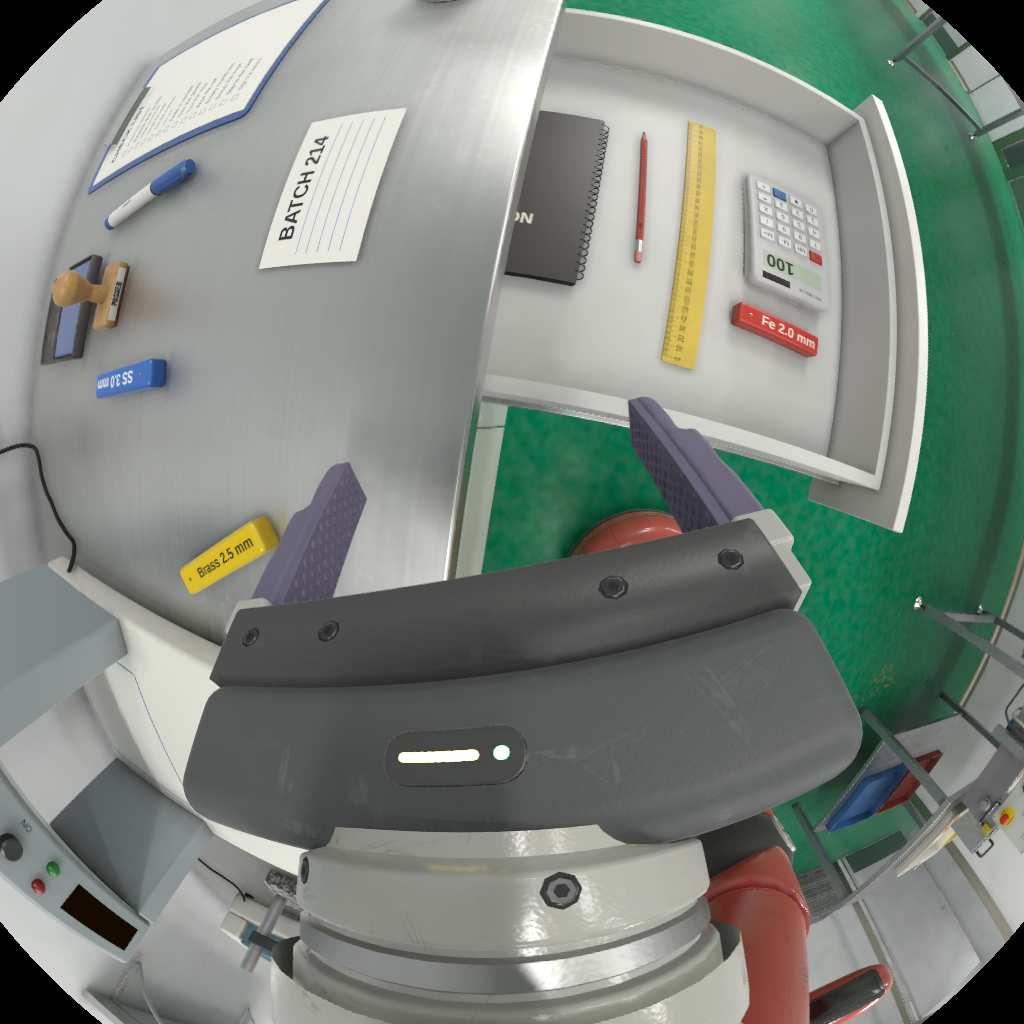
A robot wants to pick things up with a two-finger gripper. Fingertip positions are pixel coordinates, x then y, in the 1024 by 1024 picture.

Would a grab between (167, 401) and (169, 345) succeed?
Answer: No

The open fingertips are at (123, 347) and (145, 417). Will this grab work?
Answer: Yes

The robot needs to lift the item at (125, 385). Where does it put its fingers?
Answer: [[133, 407], [135, 354]]

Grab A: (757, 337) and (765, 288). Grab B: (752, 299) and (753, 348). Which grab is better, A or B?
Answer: B

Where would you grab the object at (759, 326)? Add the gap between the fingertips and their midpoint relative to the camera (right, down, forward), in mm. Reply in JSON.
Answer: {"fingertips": [[769, 351], [774, 313]], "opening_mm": 43, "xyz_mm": [255, -176, 300]}

